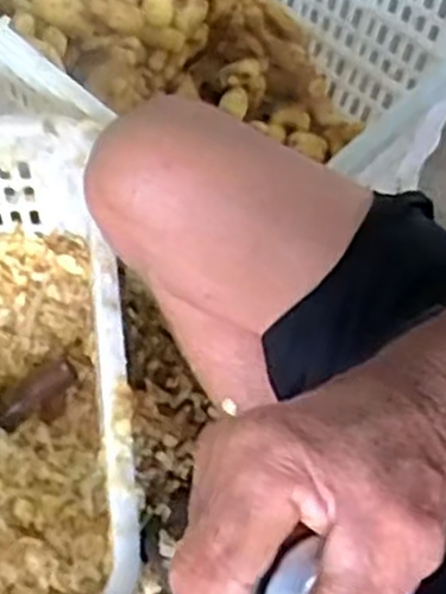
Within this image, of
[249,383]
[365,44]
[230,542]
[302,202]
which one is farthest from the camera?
[365,44]

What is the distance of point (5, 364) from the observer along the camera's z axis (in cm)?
72.6

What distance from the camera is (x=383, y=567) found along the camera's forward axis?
272 mm

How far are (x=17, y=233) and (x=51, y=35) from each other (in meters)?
0.203

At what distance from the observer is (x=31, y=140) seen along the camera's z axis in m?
0.625

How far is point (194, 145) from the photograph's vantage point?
0.482 metres

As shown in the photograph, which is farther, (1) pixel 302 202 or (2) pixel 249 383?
(2) pixel 249 383

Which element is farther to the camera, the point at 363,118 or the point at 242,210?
the point at 363,118

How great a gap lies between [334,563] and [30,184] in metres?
0.483

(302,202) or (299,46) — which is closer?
(302,202)

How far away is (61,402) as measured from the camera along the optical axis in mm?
730

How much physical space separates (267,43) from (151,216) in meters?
0.518

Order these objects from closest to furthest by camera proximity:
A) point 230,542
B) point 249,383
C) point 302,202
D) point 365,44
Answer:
point 230,542
point 302,202
point 249,383
point 365,44

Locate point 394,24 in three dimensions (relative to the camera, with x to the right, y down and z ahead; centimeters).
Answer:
(17.1, -27.4, 84.5)

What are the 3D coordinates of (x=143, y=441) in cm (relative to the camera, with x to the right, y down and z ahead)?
(-7.5, 13.3, 80.3)

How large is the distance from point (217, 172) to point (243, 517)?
0.257 metres

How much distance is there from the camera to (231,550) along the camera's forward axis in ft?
0.864

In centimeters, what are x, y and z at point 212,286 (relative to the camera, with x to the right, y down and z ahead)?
(-0.7, -0.7, 50.5)

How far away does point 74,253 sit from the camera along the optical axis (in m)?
0.750

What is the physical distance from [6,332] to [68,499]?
155 millimetres

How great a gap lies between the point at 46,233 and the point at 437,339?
0.483m

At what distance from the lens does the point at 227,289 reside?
1.646 ft

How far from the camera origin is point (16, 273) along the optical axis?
0.747 meters
